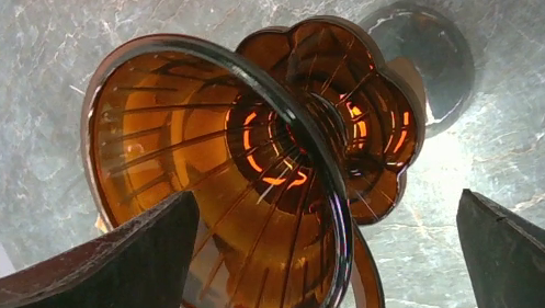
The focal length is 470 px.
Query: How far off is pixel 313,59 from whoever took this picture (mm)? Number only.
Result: 189
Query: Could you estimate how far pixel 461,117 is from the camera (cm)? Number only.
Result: 30.0
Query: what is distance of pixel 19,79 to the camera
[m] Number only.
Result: 0.585
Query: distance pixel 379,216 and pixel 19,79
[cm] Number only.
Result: 52.4
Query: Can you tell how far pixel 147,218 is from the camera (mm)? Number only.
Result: 123
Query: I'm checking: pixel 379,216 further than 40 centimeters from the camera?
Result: no
